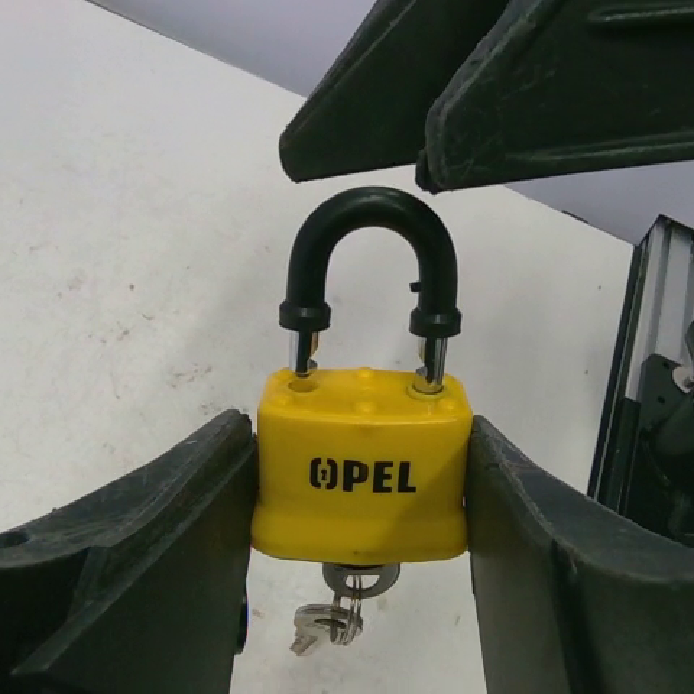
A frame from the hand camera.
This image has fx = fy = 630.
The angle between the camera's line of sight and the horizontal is 49°.
